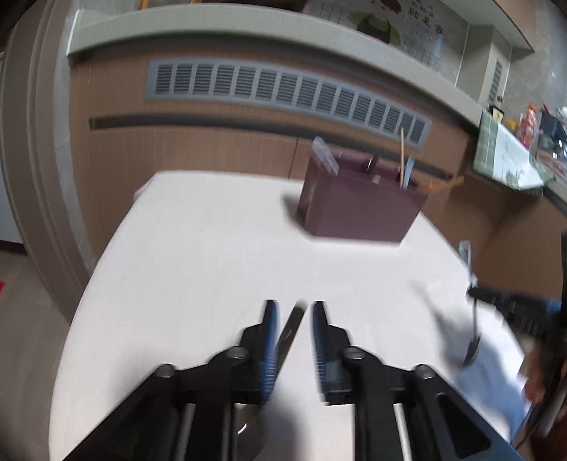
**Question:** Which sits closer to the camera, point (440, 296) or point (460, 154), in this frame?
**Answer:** point (440, 296)

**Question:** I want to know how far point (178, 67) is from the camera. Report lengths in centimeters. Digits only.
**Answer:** 31.3

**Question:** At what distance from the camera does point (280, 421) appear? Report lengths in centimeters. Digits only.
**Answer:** 13.2

